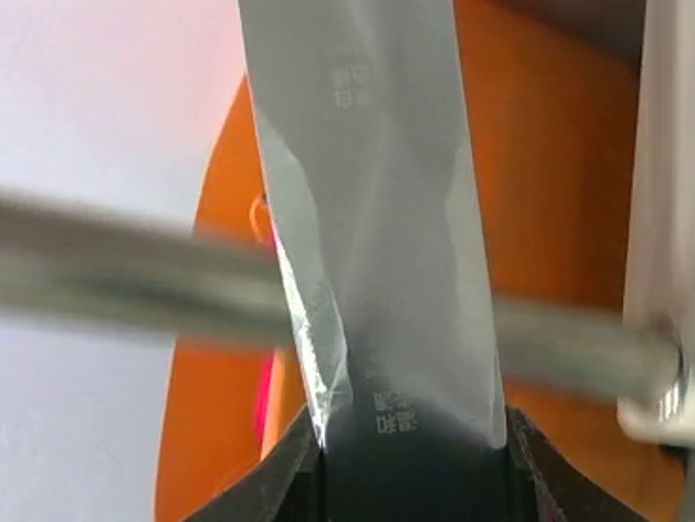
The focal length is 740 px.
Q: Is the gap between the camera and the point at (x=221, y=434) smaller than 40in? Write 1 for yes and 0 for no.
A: 1
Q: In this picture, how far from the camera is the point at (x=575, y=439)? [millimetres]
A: 245mm.
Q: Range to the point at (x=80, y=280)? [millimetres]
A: 155mm.
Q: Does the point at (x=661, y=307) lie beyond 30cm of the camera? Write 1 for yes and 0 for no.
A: 0
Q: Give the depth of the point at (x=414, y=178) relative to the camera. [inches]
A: 5.0in.
